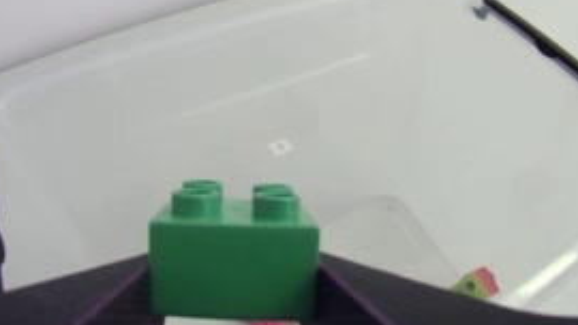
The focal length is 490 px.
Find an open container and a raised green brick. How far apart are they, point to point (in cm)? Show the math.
Open container: pixel (424, 63), depth: about 29.8 cm
Raised green brick: pixel (234, 249), depth: about 9.4 cm
Offset in the image plane: about 14.4 cm
Depth offset = 29.8 - 9.4 = 20.4 cm
Straight-line distance = sqrt(offset in the image plane^2 + depth offset^2) = sqrt(14.4^2 + 20.4^2) = 25.0 cm
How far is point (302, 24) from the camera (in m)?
0.256
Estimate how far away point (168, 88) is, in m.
0.245
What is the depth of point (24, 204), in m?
0.209
